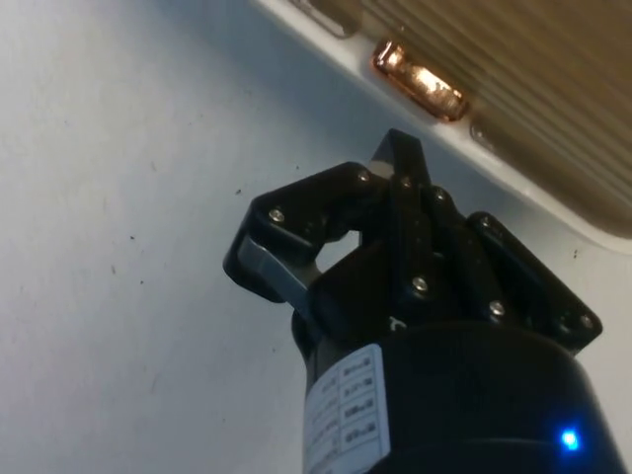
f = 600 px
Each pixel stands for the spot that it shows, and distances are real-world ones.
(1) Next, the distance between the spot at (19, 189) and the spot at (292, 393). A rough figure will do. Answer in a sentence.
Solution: In the real scene, the spot at (19, 189) and the spot at (292, 393) are separated by 22 centimetres, point to point.
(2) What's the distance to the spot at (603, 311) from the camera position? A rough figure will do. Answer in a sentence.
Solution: From the viewpoint of this photo, the spot at (603, 311) is 43 centimetres away.
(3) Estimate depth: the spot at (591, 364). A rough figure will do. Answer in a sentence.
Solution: The distance between the lens and the spot at (591, 364) is 43 centimetres.
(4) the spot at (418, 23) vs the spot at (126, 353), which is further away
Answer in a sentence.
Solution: Comparing the spot at (126, 353) and the spot at (418, 23), the more distant object is the spot at (126, 353).
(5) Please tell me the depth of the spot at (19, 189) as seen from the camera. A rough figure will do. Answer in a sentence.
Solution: The range from the camera to the spot at (19, 189) is 37 centimetres.
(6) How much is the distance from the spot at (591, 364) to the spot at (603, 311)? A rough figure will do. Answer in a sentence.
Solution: The real-world distance between the spot at (591, 364) and the spot at (603, 311) is approximately 4 centimetres.
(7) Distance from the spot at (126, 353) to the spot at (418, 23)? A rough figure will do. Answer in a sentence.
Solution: Between the spot at (418, 23) and the spot at (126, 353), the distance is 29 centimetres.
